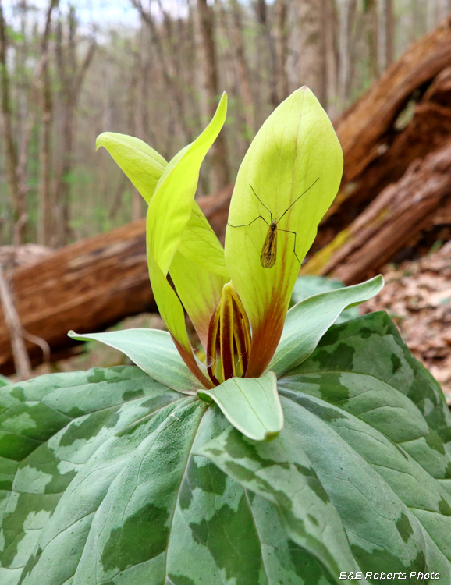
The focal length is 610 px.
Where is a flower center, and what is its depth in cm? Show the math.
Location: (228, 338)
Opposite edges: (222, 381), (231, 282)
Span in the image = √((231 − 222)² + (381 − 282)²) = 99 px
True span ≈ 1.9 cm
Distance from the camera = focal length × true span / span in the image = 610 × 1.9 / 99 = 11.7 cm
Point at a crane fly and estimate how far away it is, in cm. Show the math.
Location: (272, 232)
Opposite edges: (262, 266), (318, 177)
Span in the image = √((318 − 262)² + (266 − 177)²) = 105 px
True span ≈ 1.8 cm
Distance from the camera = focal length × true span / span in the image = 610 × 1.8 / 105 = 10.5 cm
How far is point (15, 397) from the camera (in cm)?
11.8
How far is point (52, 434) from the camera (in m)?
0.115
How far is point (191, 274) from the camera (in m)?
0.123
